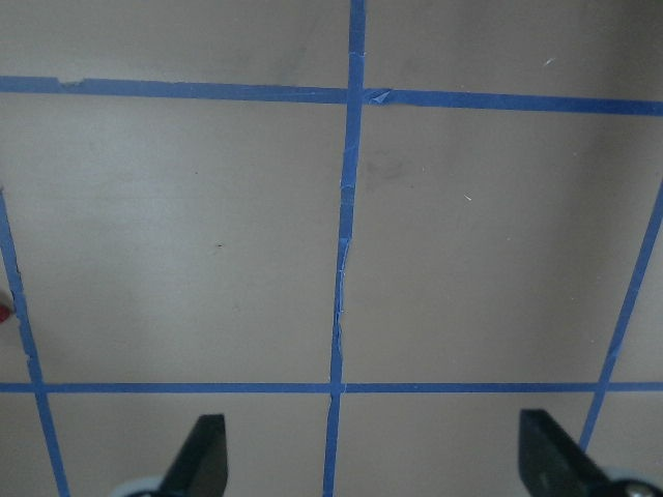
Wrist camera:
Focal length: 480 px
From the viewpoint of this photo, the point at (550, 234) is 36.2 cm away.
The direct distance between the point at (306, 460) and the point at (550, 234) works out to 28.6 cm.
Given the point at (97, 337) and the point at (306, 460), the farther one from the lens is the point at (306, 460).
